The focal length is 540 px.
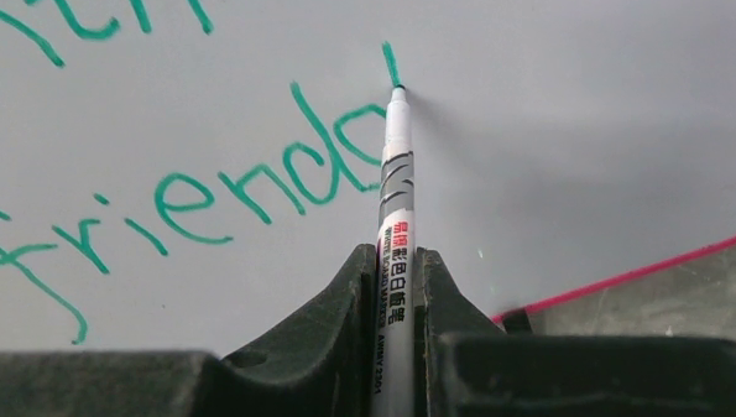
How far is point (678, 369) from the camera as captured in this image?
0.03m

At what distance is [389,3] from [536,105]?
68 mm

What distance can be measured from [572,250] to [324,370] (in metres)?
0.20

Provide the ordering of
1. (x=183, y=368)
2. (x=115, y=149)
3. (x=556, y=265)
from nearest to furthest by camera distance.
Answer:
(x=183, y=368) < (x=115, y=149) < (x=556, y=265)

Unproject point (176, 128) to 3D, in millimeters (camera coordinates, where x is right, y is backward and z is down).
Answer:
(-65, -190, -28)

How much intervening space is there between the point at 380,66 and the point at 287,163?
0.05m

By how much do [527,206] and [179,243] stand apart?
14.4cm

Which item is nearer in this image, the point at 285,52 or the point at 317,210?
the point at 285,52

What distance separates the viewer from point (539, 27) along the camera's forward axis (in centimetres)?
17.5

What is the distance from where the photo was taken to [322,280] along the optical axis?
0.24 m

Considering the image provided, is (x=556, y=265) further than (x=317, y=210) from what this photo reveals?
Yes

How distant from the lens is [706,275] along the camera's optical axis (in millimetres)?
280

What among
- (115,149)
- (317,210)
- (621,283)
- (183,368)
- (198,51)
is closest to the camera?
(183,368)

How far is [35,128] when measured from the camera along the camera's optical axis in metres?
0.19

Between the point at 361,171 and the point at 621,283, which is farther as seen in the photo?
the point at 621,283

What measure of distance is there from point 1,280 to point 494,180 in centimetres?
20.2

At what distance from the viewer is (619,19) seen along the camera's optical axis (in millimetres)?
174

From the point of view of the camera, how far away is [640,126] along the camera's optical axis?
0.670 ft

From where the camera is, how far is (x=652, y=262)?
25.6 cm

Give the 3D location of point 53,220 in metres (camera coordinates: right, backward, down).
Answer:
(-0.117, -0.212, 0.004)

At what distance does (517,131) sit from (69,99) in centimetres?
15.4

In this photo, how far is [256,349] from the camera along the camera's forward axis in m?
0.09

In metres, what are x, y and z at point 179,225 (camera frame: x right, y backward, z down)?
(-0.073, -0.218, 0.007)
